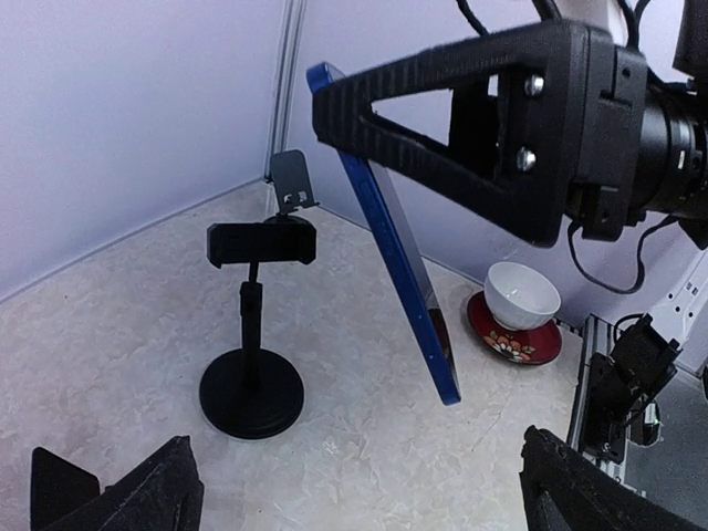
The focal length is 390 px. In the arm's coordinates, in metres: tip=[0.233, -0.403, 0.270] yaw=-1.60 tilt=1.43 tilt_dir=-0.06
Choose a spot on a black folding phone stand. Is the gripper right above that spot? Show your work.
Black folding phone stand: pixel (251, 389)
Going straight down, the gripper lands: below the picture
Offset right in the picture ≈ -0.064 m
Offset up in the picture ≈ 0.193 m
Picture right, in the arm's axes = (cos(yaw), sin(yaw)) = (cos(-1.60), sin(-1.60)) = (-0.029, -1.000)
Picture up, in the arm's axes = (-sin(yaw), cos(yaw)) = (1.000, -0.029)
Move = offset right · picture right + offset up · picture up = -0.064 · (-0.029, -1.000) + 0.193 · (1.000, -0.029) = (0.195, 0.058) m
Target = tip + move = (0.233, -0.403) + (0.195, 0.058) = (0.428, -0.345) m
Length of the move = √(0.195² + 0.058²) = 0.203 m
Lined up (within 0.02 m)? 0.203 ≥ 0.02, so no
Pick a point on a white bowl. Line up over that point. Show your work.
White bowl: pixel (517, 310)
Going straight down, the gripper lands: below the picture
Offset right in the picture ≈ 0.255 m
Offset up in the picture ≈ 0.321 m
Picture right, in the arm's axes = (cos(yaw), sin(yaw)) = (cos(-1.60), sin(-1.60)) = (-0.029, -1.000)
Picture up, in the arm's axes = (-sin(yaw), cos(yaw)) = (1.000, -0.029)
Move = offset right · picture right + offset up · picture up = 0.255 · (-0.029, -1.000) + 0.321 · (1.000, -0.029) = (0.314, -0.264) m
Target = tip + move = (0.233, -0.403) + (0.314, -0.264) = (0.547, -0.667) m
Length of the move = √(0.314² + (-0.264)²) = 0.410 m
Lined up before moving (within 0.02 m)? 0.410 ≥ 0.02, so no
